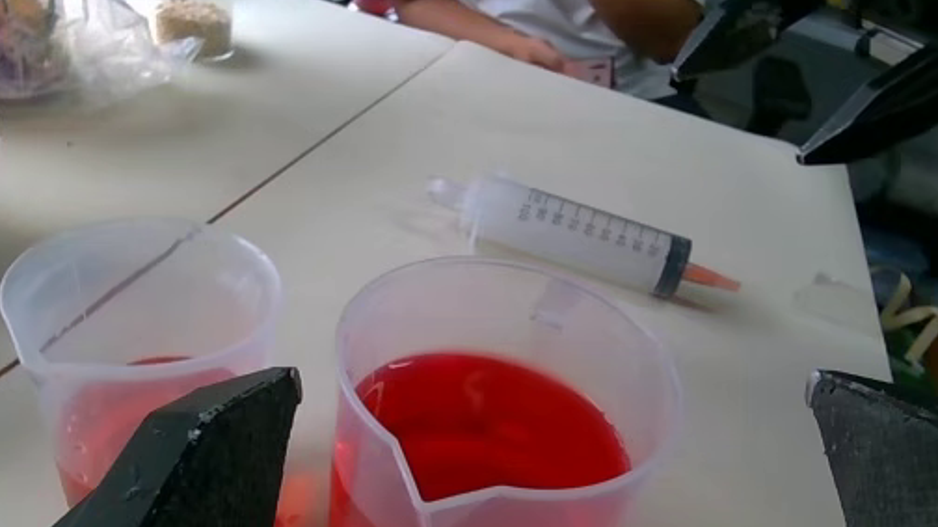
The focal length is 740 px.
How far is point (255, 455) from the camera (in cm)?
8.7
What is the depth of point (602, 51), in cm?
101.6
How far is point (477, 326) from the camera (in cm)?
23.6
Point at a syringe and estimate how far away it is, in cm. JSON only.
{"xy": [581, 233], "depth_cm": 40.7}
